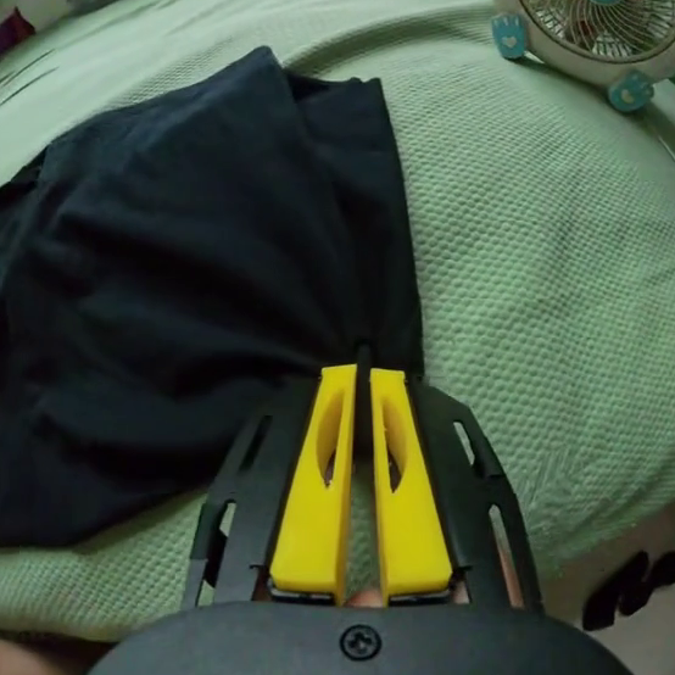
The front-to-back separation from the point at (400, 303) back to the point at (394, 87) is 7.5 cm.
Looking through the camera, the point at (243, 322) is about 18.9 cm away.
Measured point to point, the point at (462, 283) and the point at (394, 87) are 20.2 cm apart.
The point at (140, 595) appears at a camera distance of 15.3 cm.
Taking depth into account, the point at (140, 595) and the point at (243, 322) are 18.2 cm apart.
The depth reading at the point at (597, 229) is 21.7 cm.
